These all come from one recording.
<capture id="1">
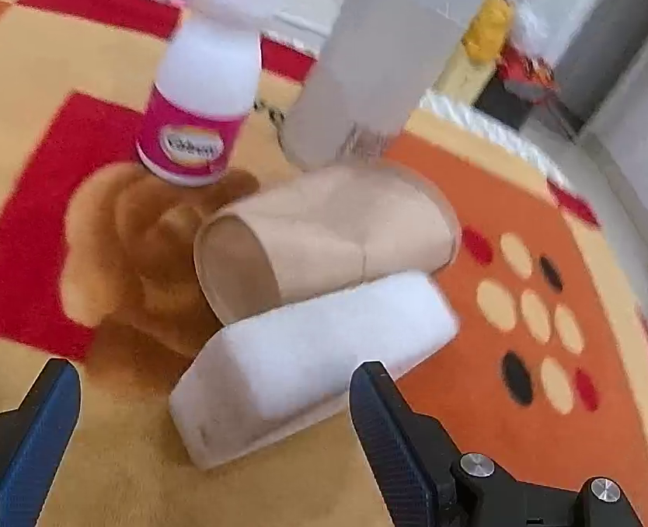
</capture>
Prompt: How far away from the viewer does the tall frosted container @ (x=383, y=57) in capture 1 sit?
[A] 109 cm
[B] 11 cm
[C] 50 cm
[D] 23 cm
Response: [D] 23 cm

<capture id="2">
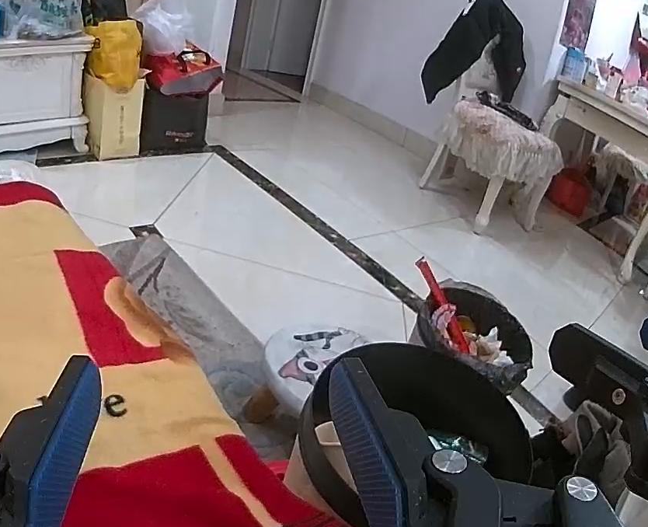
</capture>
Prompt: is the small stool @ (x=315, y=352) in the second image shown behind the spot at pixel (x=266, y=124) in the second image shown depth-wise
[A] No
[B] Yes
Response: [A] No

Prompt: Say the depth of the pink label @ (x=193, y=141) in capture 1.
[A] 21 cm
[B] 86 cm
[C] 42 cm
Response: [A] 21 cm

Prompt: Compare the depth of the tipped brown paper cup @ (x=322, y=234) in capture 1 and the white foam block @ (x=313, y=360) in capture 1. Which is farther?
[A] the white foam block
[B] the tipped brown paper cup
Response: [B] the tipped brown paper cup

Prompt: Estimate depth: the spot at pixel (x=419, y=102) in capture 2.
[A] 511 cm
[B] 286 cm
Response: [B] 286 cm

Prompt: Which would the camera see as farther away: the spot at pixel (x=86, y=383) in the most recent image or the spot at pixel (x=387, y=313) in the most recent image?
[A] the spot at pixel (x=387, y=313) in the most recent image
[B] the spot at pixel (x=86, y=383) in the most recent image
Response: [A] the spot at pixel (x=387, y=313) in the most recent image

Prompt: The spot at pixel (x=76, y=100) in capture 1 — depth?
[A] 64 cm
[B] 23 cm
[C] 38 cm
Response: [B] 23 cm

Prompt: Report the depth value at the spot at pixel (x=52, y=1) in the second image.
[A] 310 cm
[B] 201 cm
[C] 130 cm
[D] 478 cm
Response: [C] 130 cm

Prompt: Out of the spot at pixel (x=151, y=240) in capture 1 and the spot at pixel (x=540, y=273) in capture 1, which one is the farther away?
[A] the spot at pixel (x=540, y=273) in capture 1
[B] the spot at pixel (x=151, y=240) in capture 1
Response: [A] the spot at pixel (x=540, y=273) in capture 1

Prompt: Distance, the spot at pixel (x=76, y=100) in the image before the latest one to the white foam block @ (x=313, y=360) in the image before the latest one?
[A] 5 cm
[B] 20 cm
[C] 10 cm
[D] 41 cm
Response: [B] 20 cm

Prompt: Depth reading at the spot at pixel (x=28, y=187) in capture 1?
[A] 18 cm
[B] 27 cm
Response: [A] 18 cm

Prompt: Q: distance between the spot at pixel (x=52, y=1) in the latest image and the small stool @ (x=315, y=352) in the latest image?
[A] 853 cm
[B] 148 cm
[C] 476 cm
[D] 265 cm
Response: [B] 148 cm

